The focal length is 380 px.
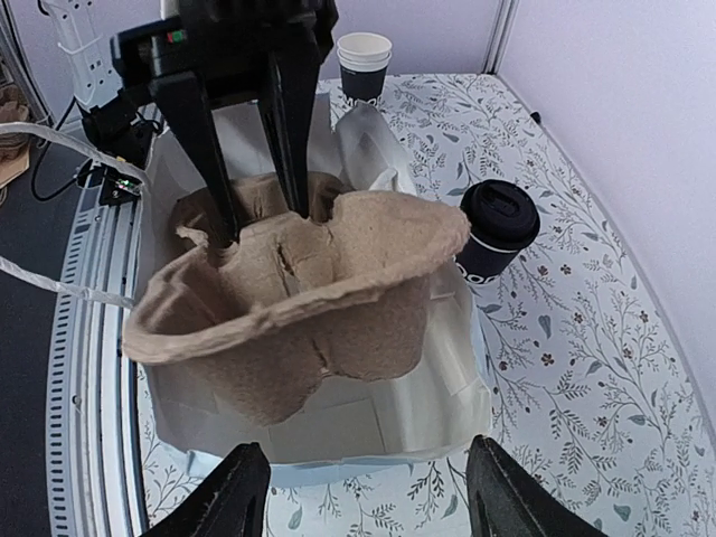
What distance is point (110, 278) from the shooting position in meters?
0.434

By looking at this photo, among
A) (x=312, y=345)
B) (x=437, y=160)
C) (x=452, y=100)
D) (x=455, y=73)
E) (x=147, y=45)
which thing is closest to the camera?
(x=312, y=345)

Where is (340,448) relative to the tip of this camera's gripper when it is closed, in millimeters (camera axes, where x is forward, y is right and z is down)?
(254, -20, 128)

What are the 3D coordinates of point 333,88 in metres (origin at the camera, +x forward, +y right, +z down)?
(0.674, -0.049, -0.337)

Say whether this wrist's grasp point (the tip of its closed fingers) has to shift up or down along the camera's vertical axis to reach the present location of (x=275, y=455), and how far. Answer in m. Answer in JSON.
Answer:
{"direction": "down", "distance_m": 0.135}

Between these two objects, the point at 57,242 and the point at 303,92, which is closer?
the point at 303,92

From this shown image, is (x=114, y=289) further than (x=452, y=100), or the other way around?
(x=452, y=100)

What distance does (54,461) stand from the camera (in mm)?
300

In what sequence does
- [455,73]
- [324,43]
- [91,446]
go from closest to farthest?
[324,43], [91,446], [455,73]

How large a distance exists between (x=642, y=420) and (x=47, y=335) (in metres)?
0.778

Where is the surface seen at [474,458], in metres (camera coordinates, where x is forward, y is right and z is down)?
(0.093, 0.032, 0.053)

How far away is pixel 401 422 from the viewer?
362 mm

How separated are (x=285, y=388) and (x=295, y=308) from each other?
0.036 metres

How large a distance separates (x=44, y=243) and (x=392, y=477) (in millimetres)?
593

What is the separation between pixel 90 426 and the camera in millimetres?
330

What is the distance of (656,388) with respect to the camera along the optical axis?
384 millimetres

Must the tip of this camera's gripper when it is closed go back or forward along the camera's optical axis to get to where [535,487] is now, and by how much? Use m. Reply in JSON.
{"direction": "back", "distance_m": 0.028}

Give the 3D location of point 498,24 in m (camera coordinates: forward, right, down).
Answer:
(0.693, 0.309, -0.538)

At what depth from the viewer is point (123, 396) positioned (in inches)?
13.99

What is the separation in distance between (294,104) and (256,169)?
0.261 feet

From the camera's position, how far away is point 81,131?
599mm

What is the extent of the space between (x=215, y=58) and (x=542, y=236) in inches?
19.58

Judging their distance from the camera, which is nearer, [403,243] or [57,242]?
[403,243]

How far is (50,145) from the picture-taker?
58.0 cm

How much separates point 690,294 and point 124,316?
77.3cm

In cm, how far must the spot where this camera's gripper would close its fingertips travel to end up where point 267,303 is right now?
8.0

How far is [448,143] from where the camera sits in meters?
0.601
